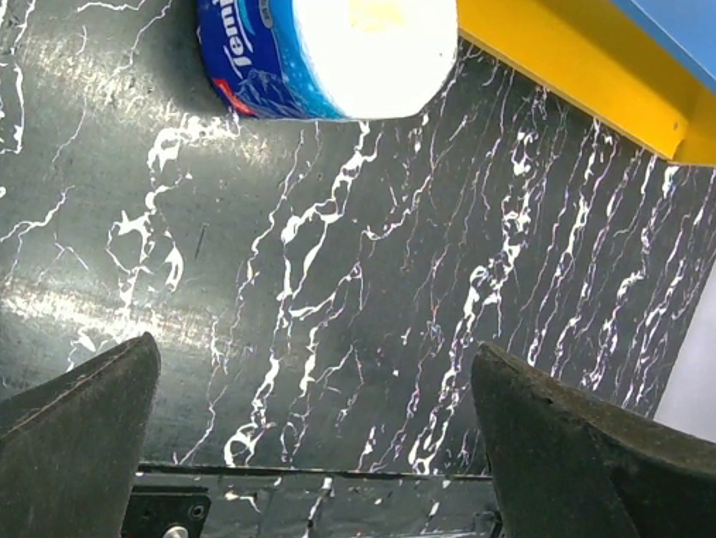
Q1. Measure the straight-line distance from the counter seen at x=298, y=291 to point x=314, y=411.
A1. Roughly 0.11 meters

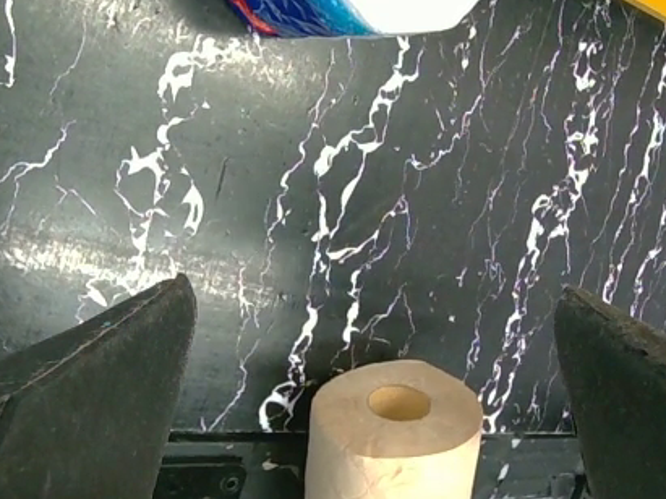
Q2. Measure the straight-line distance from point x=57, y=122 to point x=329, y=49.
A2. Roughly 0.16 meters

